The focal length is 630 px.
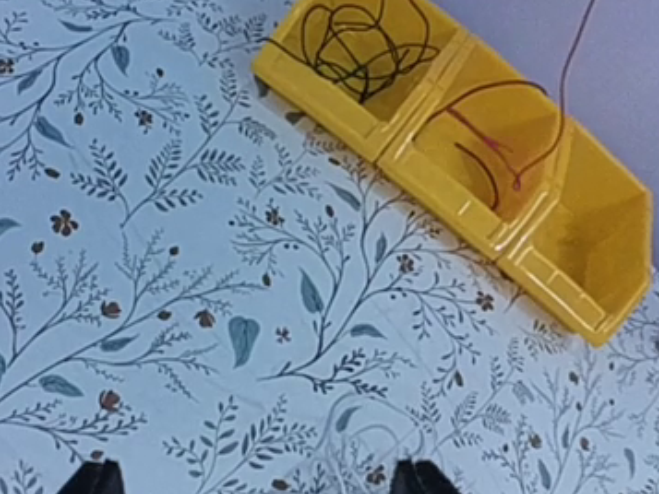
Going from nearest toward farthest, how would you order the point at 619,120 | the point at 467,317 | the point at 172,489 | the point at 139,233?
the point at 172,489
the point at 139,233
the point at 467,317
the point at 619,120

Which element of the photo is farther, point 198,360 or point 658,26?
point 658,26

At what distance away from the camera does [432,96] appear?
1.498ft

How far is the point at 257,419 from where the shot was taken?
0.344m

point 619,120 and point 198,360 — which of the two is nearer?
point 198,360

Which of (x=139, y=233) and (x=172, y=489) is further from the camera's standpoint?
(x=139, y=233)

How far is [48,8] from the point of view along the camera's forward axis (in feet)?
1.395

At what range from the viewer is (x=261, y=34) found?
52.9 centimetres

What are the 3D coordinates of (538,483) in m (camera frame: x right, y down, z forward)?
(0.150, 0.170, 0.414)

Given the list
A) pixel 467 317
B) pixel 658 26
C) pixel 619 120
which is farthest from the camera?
pixel 619 120

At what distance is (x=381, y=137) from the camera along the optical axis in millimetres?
459

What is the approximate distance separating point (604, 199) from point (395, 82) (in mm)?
235

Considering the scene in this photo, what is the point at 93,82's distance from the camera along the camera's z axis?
0.409 metres

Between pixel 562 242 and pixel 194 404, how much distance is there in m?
0.391

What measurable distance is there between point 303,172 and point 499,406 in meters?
0.223

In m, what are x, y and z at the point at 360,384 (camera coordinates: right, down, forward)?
(0.020, 0.086, 0.389)

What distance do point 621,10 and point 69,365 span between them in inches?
24.63

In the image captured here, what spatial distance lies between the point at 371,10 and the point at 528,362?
1.091ft

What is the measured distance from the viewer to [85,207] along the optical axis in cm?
35.8

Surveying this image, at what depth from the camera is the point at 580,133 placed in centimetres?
55.5

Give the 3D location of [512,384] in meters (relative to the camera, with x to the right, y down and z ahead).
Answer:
(0.137, 0.104, 0.452)

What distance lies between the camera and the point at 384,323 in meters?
0.424

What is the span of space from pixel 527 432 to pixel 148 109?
35.7cm
